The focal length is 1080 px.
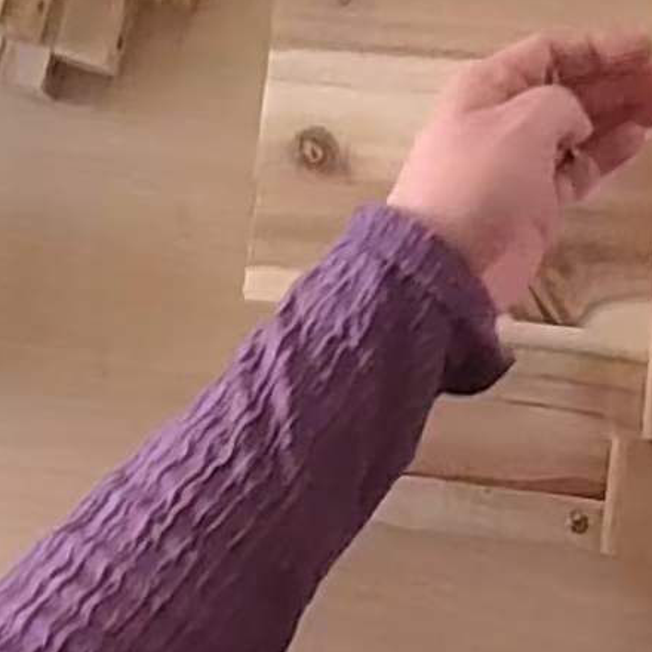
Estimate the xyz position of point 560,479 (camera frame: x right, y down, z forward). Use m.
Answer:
(0.094, 0.061, 0.436)

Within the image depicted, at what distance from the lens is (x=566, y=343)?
0.442 m

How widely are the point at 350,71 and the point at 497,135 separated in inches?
4.76

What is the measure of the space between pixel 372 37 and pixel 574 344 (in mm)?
156

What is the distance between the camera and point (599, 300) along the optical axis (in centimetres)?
44.1

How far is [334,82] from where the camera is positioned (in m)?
0.462

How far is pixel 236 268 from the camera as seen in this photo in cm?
46.4

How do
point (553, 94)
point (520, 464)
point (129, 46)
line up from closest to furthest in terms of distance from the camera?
point (553, 94) → point (520, 464) → point (129, 46)

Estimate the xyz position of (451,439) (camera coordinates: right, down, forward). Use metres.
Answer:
(0.051, 0.046, 0.443)

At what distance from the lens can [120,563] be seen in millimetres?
331

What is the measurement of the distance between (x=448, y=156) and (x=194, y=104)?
160 mm

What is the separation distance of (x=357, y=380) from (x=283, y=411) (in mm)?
26

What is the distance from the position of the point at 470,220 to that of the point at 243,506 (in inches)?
4.62

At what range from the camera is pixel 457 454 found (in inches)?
17.40

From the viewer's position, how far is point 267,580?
34.7 cm

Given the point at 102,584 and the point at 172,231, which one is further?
the point at 172,231

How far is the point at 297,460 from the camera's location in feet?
1.125

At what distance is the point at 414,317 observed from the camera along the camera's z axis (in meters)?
0.350

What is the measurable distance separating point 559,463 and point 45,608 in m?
0.212

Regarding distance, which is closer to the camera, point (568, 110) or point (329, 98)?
point (568, 110)

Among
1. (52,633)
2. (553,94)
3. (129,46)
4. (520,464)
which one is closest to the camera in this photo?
(52,633)

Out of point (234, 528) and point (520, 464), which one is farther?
point (520, 464)

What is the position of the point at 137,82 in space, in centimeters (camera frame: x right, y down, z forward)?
(-8.6, -11.2, 49.0)
